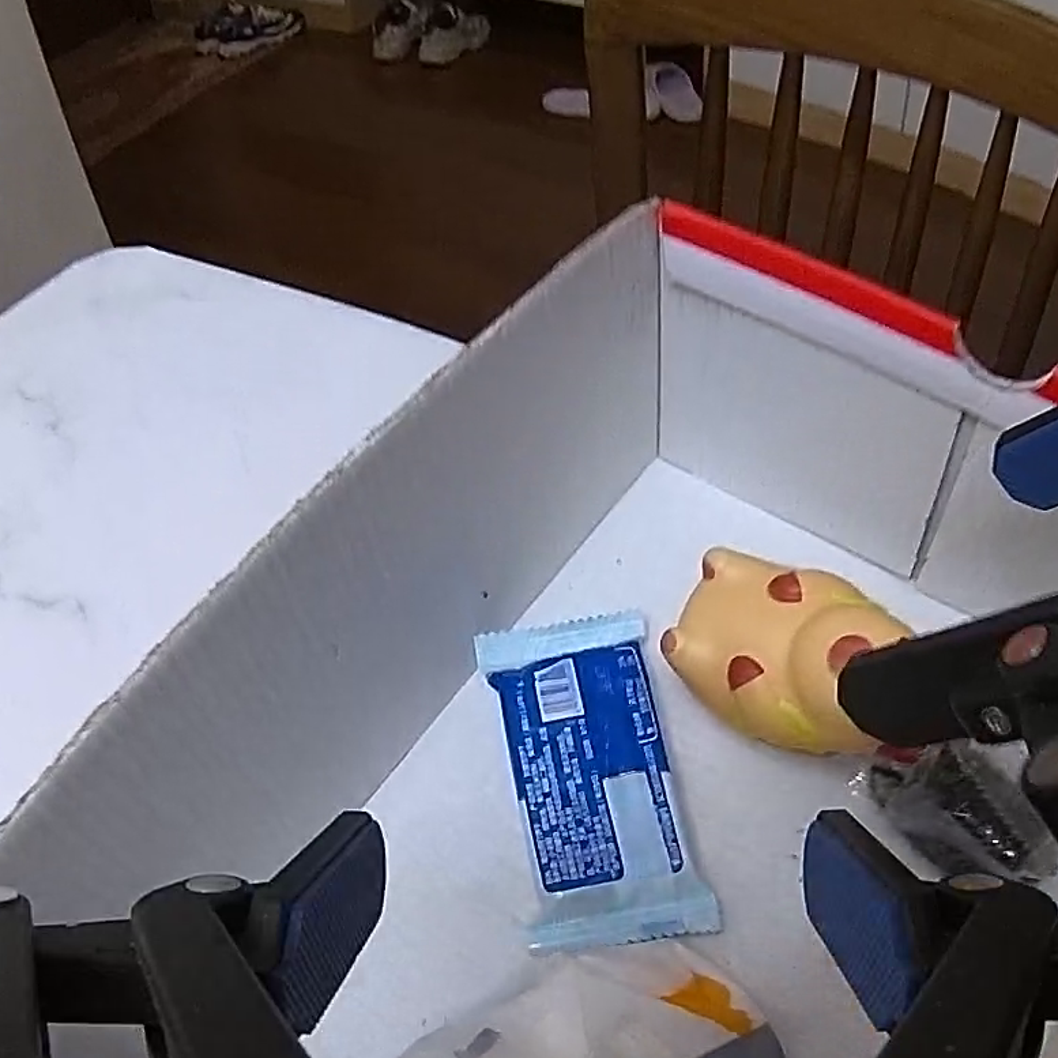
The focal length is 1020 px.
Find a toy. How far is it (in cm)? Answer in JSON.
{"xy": [760, 643], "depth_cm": 26.7}
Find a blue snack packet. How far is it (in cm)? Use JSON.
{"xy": [587, 748], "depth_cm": 28.1}
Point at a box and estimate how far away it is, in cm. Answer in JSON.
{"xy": [692, 384], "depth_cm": 32.3}
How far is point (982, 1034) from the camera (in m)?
0.071
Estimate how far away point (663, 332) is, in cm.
31.3
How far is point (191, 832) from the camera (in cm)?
22.0
